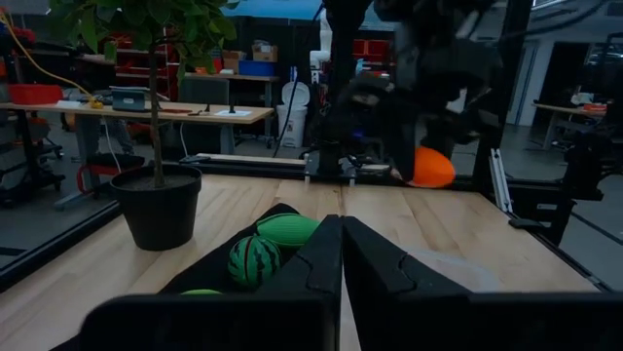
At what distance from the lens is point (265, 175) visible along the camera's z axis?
2.588ft

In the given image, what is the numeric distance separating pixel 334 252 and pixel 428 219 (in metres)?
0.57

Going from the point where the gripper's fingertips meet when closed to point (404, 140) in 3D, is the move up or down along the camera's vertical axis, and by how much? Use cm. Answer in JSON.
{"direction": "up", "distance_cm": 5.7}

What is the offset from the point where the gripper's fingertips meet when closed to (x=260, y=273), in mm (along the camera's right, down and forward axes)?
(-70, 87, 242)

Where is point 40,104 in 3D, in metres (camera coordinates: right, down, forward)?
(-2.145, -0.575, 2.445)

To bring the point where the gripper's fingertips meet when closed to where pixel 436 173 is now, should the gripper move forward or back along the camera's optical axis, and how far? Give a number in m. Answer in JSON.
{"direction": "forward", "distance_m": 0.200}

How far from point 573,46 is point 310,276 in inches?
252.95

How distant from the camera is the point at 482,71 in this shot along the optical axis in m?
0.30

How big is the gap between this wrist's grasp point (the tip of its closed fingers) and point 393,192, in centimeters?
65.0

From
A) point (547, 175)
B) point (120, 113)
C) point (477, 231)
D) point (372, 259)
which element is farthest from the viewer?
point (547, 175)

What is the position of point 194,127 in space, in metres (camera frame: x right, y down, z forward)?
(-0.966, -0.411, 2.538)

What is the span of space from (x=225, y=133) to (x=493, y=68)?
7.967 feet

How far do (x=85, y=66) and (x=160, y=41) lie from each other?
364.1 centimetres

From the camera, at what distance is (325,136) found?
72.7 cm

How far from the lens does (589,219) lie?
2.69m

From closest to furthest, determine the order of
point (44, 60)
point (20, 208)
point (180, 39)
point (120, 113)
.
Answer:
1. point (180, 39)
2. point (120, 113)
3. point (20, 208)
4. point (44, 60)

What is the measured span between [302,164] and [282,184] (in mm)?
115

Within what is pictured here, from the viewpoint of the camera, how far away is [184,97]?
3112 mm

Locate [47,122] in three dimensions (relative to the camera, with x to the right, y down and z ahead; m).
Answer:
(-2.548, -0.533, 2.977)

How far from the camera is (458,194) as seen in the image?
29.34 inches

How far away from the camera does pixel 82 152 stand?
286.2 cm

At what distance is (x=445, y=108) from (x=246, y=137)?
4.46m

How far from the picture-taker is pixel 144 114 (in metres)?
2.22

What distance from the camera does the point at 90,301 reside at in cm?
34.7

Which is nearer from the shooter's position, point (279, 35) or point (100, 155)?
point (100, 155)

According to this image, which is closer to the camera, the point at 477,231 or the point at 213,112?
the point at 477,231
